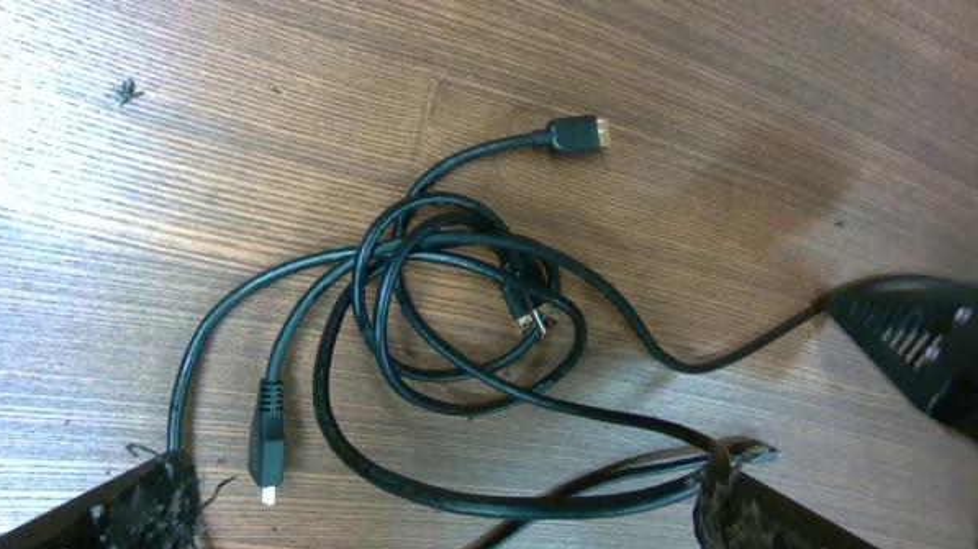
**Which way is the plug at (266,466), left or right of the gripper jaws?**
Left.

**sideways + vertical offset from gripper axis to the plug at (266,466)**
Left: 0.079 m, down: 0.090 m.

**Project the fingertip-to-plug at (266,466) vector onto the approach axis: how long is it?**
About 0.098 m.

